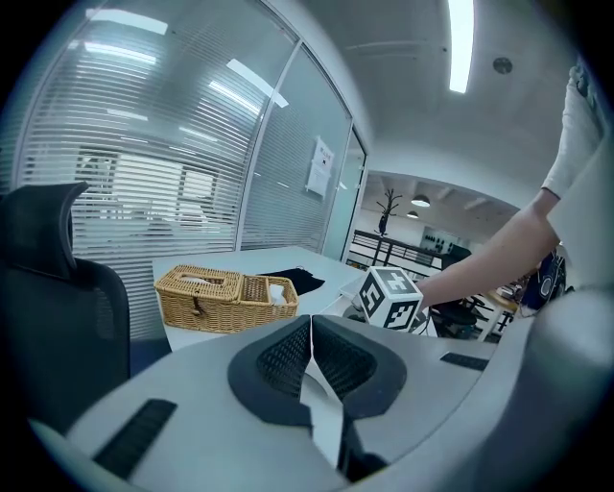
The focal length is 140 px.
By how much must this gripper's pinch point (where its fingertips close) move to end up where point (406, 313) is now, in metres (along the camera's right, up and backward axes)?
(0.128, -0.041, -0.057)

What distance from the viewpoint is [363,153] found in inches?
82.10

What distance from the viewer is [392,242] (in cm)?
220.8

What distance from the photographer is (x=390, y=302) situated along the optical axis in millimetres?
158

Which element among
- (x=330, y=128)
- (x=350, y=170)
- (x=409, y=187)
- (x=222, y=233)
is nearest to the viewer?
(x=222, y=233)

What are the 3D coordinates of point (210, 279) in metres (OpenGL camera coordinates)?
(-0.221, -0.077, -0.289)

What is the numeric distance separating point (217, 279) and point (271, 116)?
90.2 cm

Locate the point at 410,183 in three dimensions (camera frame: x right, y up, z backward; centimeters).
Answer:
(261.0, 159.9, -309.7)

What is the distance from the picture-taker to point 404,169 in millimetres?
2008

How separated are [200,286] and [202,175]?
536 millimetres

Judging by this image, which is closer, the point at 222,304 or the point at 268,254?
the point at 222,304

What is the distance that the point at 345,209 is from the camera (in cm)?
205.9

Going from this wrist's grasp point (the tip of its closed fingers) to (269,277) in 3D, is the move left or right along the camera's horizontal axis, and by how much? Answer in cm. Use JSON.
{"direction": "left", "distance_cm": 11.5}

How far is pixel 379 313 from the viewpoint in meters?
0.173

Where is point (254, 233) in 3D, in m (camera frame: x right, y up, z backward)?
(-0.326, 0.076, -0.852)

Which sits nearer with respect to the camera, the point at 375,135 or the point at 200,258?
the point at 200,258

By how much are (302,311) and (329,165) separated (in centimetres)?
130.8

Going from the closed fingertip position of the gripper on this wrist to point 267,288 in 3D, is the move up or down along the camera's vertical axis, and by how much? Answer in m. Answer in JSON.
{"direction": "down", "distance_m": 0.050}

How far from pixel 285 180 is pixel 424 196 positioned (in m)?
3.708

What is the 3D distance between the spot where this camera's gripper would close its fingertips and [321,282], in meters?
0.516

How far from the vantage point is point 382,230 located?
206.9 centimetres

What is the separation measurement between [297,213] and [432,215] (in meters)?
4.510

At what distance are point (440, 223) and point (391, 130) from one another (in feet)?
10.246

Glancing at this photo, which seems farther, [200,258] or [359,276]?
[359,276]

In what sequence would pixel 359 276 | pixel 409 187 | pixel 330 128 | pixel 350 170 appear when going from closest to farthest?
pixel 359 276 < pixel 330 128 < pixel 350 170 < pixel 409 187

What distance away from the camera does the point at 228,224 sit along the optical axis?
700 mm

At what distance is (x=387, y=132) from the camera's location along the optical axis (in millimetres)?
2071
